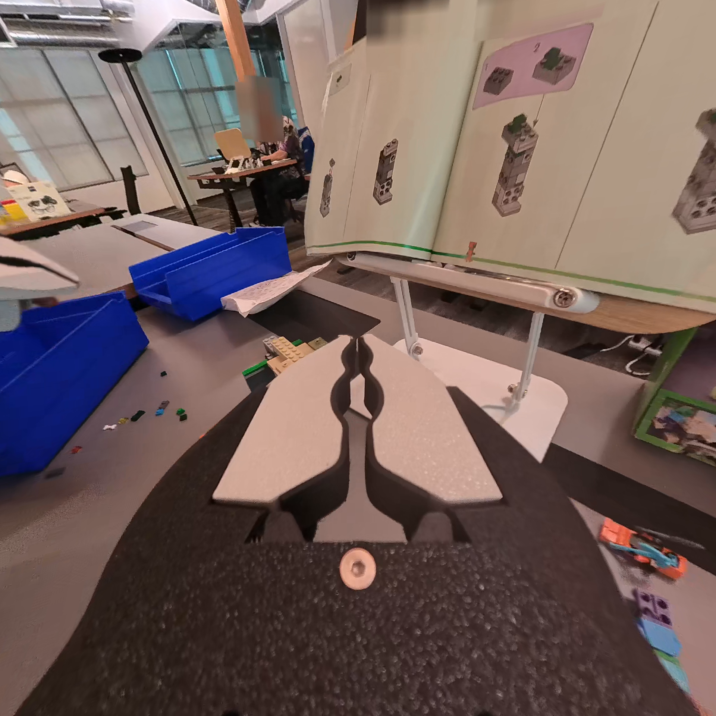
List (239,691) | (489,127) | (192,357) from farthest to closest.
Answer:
(192,357)
(489,127)
(239,691)

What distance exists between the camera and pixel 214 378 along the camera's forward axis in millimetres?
458

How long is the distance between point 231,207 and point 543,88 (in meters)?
4.17

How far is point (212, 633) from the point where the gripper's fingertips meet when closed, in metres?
0.11

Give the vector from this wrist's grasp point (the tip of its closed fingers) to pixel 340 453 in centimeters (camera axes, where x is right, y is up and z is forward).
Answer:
(-0.4, -3.2, -7.0)

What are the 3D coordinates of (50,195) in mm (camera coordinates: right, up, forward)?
(-2197, 1160, 2146)

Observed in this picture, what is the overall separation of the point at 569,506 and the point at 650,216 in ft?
0.59

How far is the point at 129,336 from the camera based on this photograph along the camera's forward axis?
0.51m

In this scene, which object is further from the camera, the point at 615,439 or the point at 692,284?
the point at 615,439

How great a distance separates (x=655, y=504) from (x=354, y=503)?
24.5cm

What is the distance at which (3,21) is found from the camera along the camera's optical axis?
3879 millimetres

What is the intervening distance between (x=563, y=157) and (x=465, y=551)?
22.0 cm

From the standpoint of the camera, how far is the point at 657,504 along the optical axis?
0.24 meters

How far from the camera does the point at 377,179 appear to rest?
0.24 meters

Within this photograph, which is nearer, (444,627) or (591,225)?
(444,627)

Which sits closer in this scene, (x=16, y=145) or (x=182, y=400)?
(x=182, y=400)

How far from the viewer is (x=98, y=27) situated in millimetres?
4460

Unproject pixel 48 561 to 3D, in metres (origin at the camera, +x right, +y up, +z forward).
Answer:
(-0.282, -0.185, 0.273)

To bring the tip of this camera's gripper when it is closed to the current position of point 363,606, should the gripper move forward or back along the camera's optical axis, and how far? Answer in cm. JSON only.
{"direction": "back", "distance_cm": 9.9}

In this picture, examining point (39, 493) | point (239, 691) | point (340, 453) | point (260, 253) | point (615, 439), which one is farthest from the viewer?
point (260, 253)

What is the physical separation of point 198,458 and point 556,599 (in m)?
0.07

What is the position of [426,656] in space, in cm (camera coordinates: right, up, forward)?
(0.9, -4.0, 4.1)

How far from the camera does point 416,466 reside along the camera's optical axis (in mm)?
71

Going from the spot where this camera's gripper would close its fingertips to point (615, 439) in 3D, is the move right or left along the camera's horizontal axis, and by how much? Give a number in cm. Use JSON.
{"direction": "right", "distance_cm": 24.8}

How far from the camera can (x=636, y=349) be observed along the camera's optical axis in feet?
4.47

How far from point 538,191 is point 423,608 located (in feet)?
0.73

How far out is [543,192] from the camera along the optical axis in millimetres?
184
